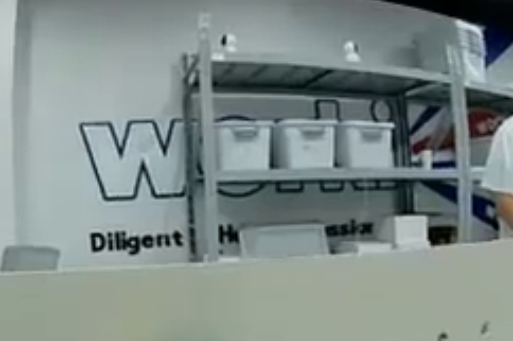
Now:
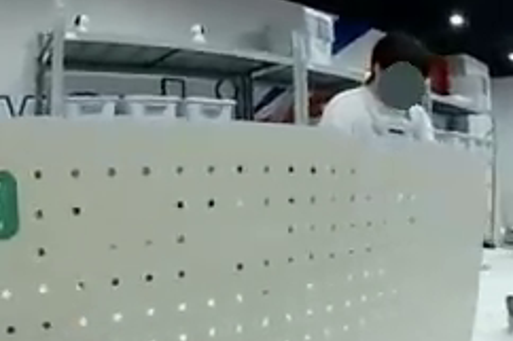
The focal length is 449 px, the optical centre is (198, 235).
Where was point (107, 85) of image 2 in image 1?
[259, 108]
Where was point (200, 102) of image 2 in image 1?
[358, 126]
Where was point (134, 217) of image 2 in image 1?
out of view
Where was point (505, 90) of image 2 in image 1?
out of view
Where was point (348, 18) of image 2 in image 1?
[496, 28]
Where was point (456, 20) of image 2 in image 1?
out of view
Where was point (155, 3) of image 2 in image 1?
[301, 19]
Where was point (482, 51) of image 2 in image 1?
out of view
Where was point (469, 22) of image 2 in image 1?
out of view
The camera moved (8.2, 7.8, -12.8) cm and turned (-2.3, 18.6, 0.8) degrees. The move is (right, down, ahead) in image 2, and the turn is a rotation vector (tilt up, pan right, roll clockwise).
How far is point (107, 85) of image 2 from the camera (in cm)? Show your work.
In image 1: (259, 108)
Lens distortion: too large to triangulate
Estimated depth ≈ 268.0 cm
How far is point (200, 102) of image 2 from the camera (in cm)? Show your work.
In image 1: (358, 126)
Lens distortion: too large to triangulate
Estimated depth ≈ 238.2 cm
